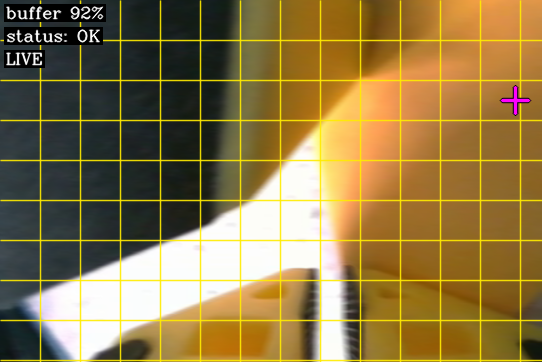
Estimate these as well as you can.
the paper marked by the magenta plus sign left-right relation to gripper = right
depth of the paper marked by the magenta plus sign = 6.8 cm
